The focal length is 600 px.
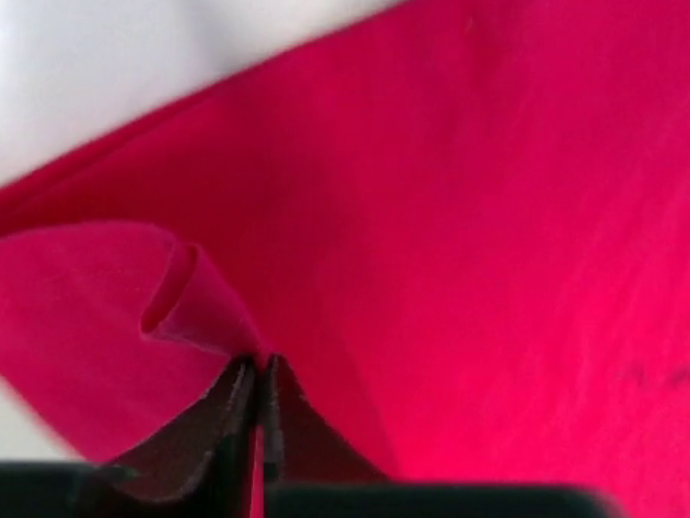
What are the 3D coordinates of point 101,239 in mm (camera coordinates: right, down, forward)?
(-74, -6, 174)

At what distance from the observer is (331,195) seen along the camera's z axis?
19.7cm

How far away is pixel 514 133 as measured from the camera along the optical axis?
0.209m

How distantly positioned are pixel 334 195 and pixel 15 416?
0.143 m

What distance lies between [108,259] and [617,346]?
237 mm

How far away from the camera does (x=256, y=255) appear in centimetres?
19.8

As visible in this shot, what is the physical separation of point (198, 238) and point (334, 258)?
4.9 centimetres

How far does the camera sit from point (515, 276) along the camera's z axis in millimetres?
245

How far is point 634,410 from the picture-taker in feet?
1.082

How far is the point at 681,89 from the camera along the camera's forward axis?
8.80 inches

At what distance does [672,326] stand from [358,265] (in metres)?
0.177

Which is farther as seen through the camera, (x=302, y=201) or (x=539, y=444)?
(x=539, y=444)

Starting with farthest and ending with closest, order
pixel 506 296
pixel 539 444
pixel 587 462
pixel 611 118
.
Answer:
pixel 587 462 → pixel 539 444 → pixel 506 296 → pixel 611 118

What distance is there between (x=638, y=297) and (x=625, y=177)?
2.74 inches

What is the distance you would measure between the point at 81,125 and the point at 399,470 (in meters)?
0.210

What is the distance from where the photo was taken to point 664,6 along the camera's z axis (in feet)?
0.668

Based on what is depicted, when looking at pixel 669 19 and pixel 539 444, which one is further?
pixel 539 444

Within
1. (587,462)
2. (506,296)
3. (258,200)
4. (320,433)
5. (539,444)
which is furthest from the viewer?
(587,462)

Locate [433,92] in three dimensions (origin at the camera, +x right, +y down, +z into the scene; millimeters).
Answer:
(27, -51, 189)

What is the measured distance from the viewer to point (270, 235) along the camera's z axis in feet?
0.643

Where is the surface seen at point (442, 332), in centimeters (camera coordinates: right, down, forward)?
(3.9, 3.0, 24.7)

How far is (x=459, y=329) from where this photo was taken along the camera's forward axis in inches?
9.81

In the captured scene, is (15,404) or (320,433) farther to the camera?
(15,404)
